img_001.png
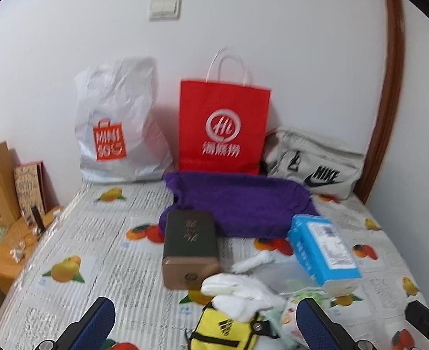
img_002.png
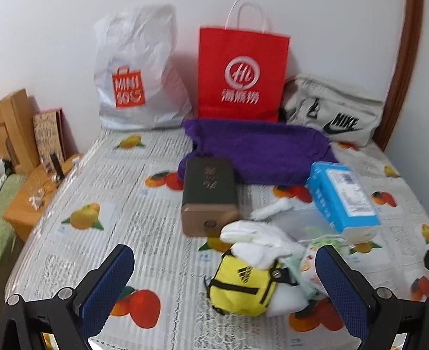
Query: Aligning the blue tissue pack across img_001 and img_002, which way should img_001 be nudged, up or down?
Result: up
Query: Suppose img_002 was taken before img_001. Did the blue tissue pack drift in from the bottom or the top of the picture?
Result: the top
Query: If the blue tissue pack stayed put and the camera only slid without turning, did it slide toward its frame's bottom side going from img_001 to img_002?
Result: yes
